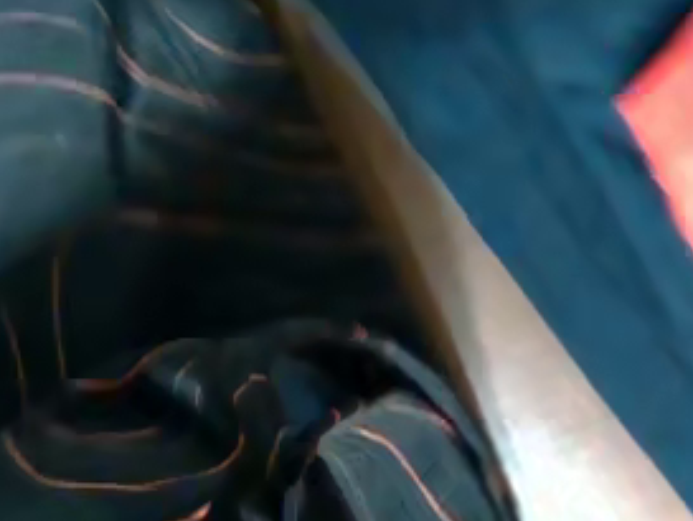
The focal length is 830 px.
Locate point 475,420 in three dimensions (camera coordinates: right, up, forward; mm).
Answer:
(30, -37, 200)

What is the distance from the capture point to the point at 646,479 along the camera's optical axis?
0.674 ft

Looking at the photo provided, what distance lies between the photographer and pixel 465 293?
0.626ft

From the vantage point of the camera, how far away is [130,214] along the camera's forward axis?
7.34 inches

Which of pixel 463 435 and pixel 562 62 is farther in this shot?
pixel 463 435

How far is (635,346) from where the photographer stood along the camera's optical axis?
7.32 inches

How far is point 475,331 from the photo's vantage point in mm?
193

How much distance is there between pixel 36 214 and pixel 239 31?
0.211ft

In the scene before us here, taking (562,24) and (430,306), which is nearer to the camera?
(562,24)

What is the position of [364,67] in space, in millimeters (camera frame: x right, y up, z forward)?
(3, 39, 166)

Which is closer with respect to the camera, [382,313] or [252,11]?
[252,11]

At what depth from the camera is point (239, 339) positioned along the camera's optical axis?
0.612 feet

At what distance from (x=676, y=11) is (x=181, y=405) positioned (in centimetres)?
13.1

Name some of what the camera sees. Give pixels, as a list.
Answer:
- jersey (305, 415)

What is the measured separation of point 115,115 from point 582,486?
140 mm

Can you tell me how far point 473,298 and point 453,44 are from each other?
58 mm

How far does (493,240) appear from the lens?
0.180 meters

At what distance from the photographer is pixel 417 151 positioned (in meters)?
0.173
